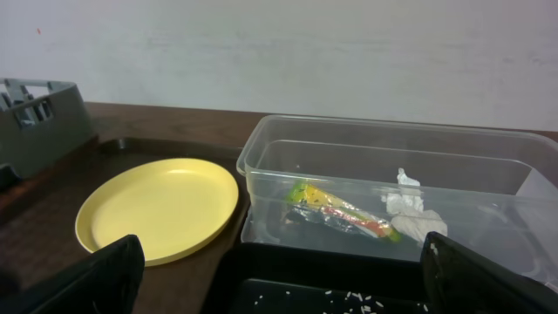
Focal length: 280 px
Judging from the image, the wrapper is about ten centimetres long.
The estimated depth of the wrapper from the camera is twenty-eight centimetres.
